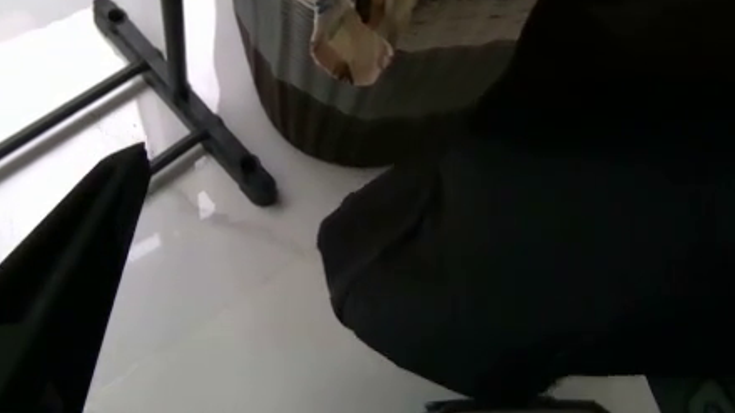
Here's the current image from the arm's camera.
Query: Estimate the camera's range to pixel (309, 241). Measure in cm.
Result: Estimated at 76.1 centimetres.
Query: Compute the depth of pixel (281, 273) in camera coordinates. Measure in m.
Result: It's 0.735 metres away.
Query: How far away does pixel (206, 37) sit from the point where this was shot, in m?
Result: Somewhere near 0.837 metres.
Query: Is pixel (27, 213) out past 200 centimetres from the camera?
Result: no
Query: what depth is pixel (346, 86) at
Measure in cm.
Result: Around 60.0 centimetres.
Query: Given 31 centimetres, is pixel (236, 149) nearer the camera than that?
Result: no
